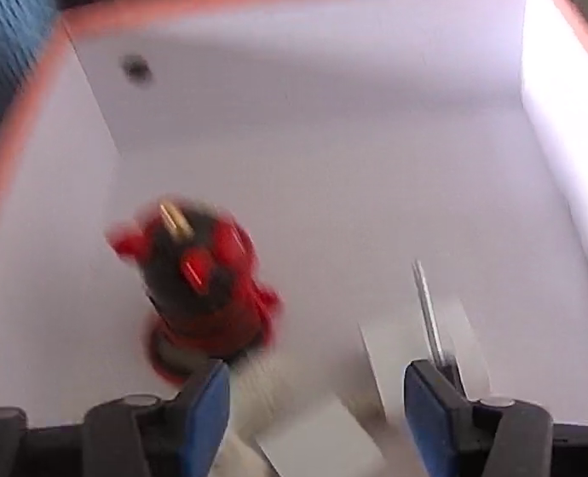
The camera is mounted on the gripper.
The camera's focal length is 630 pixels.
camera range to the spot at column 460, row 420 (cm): 9.4
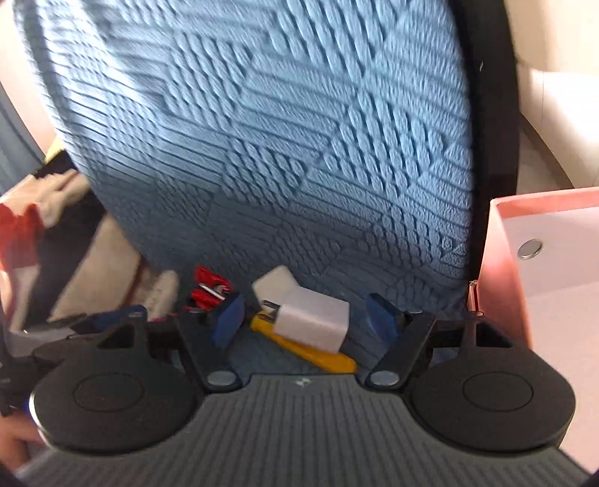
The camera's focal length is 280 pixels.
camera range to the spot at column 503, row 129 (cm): 11.4
